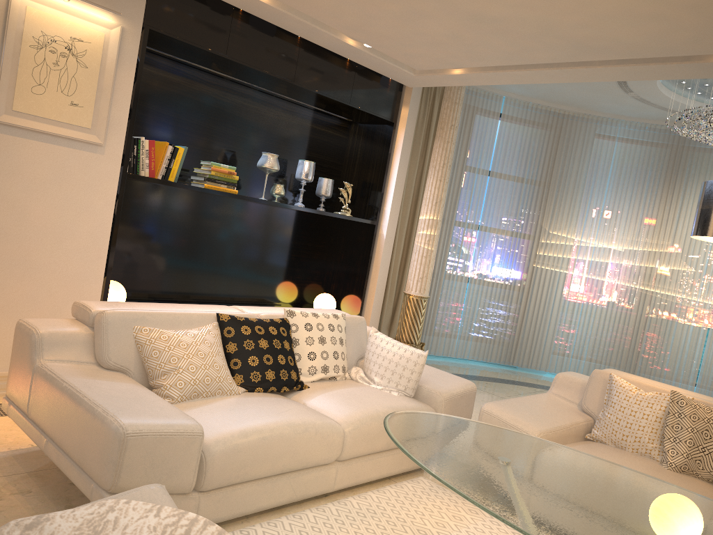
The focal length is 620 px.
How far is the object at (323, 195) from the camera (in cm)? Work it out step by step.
Opposite edges: (326, 177), (320, 211)
Real span ≈ 30.8 cm
Apparent span = sqrt((326 - 320)^2 + (211 - 177)^2) = 35 px
Distance from the camera = focal length * real span / apparent span = 620 * 30.8 / 35 = 545.6 cm
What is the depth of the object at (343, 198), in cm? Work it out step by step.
Opposite edges: (347, 182), (342, 214)
Real span ≈ 29.3 cm
Apparent span = sqrt((347 - 342)^2 + (214 - 182)^2) = 32 px
Distance from the camera = focal length * real span / apparent span = 620 * 29.3 / 32 = 567.7 cm
